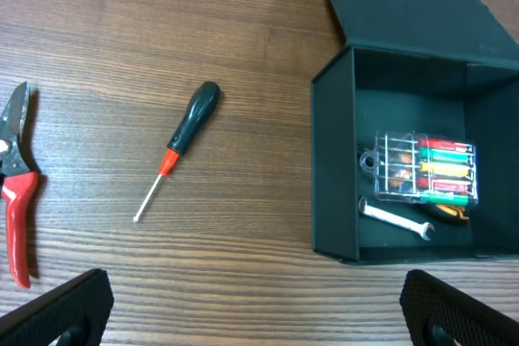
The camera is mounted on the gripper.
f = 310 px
**Question:** Is the lid closer to the right or left edge of the photo?
A) left
B) right
**Answer:** B

**Question:** Suppose the lid is slid to the right in the camera's view while the gripper stays still. Relative to the gripper, is the lid moving away from it or toward it?
A) toward it
B) away from it
**Answer:** B

